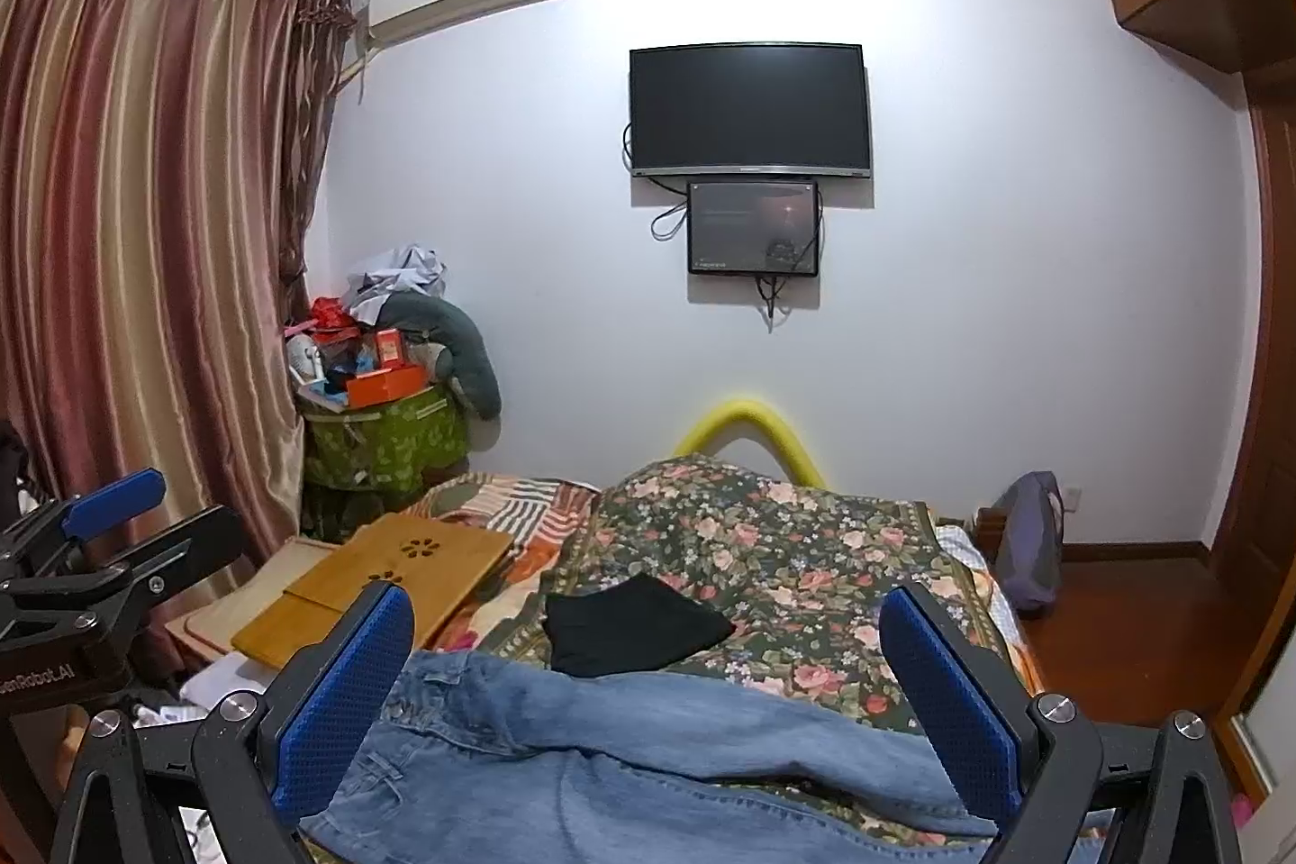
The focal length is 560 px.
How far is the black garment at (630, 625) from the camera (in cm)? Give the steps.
Physical size: about 22.5 cm
Edge pixels: (552, 643), (711, 608)
Size in the image = sqrt((711 - 552)^2 + (643 - 608)^2) = 163 px
Distance from the camera = focal length * physical size / size in the image = 560 * 22.5 / 163 = 77.3 cm
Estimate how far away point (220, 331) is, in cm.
133.1
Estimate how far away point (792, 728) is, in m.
0.47
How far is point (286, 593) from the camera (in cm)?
82.5
